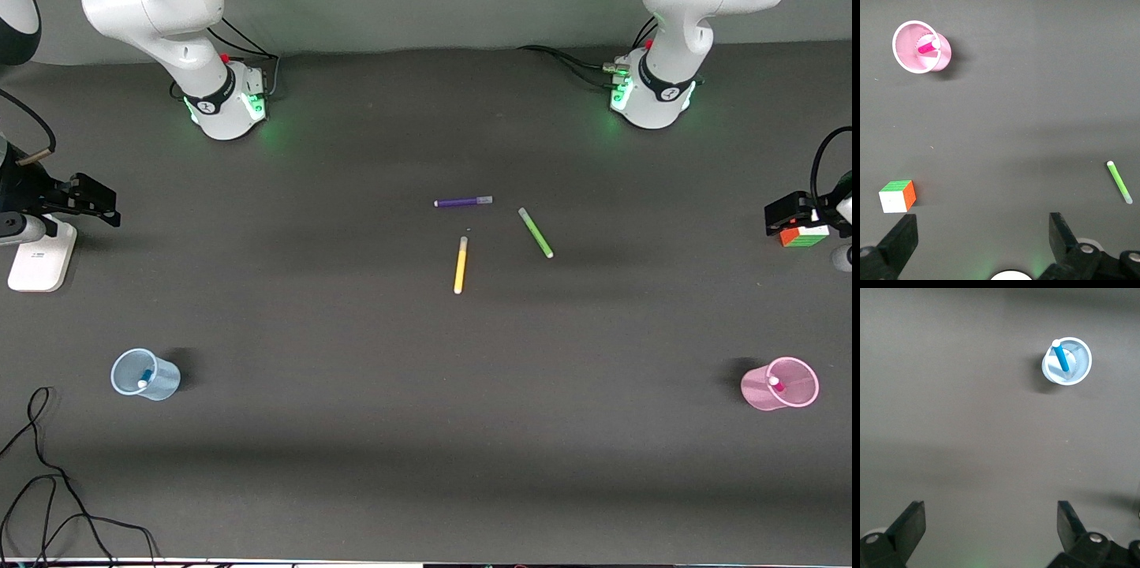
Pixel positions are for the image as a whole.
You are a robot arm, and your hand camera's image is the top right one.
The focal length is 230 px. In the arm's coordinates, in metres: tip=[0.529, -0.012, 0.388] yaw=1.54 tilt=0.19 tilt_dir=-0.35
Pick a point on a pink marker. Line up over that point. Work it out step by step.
Pink marker: pixel (927, 46)
Where the gripper would land: (1003, 125)
Offset right in the image: about -0.142 m
Offset up in the image: about 0.171 m
Image right, in the arm's axes = (cos(yaw), sin(yaw)) = (cos(1.54), sin(1.54)) = (0.031, 1.000)
Image up, in the arm's axes = (-sin(yaw), cos(yaw)) = (-1.000, 0.031)
Move = offset right * image right + offset up * image up = -0.142 * (0.031, 1.000) + 0.171 * (-1.000, 0.031) = (-0.175, -0.137) m
Target = tip + move = (0.529, -0.012) + (-0.175, -0.137) = (0.354, -0.149) m
Distance to move = sqrt((-0.175)^2 + (-0.137)^2) = 0.222 m
Lined up before the move (within 0.02 m)? 0.222 >= 0.02, so no
